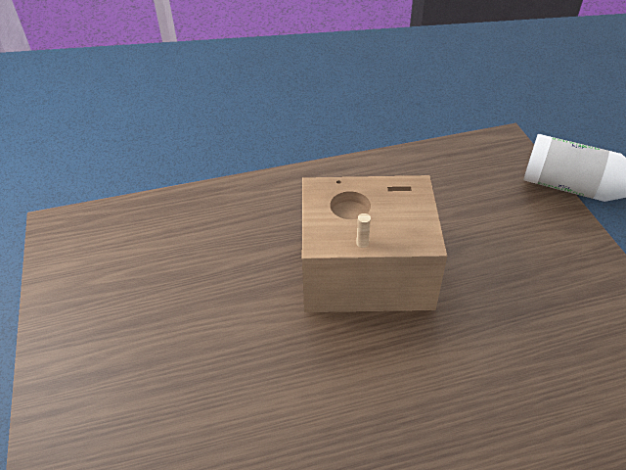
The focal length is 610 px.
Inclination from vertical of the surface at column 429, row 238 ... 90 degrees
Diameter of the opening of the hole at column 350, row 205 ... 3.7 centimetres
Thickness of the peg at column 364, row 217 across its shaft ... 1.0 centimetres
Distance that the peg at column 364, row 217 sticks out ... 3.0 centimetres
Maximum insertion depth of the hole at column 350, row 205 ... 1.2 centimetres
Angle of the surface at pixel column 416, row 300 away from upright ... 0 degrees
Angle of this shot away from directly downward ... 44 degrees
